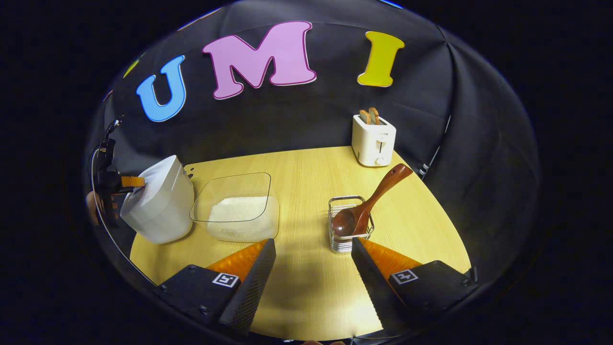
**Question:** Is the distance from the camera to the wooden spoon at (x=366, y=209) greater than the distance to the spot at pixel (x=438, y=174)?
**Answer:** no

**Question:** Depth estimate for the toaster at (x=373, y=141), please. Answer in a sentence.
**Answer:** The estimated depth of the toaster at (x=373, y=141) from the camera is 44.0 centimetres.

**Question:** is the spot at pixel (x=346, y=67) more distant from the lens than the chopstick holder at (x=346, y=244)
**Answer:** yes

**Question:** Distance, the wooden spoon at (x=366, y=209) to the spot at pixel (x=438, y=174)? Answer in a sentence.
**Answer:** The spot at pixel (x=438, y=174) lies at a distance from the wooden spoon at (x=366, y=209) of about 57.6 centimetres.

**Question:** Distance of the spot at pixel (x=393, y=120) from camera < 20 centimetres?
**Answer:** no

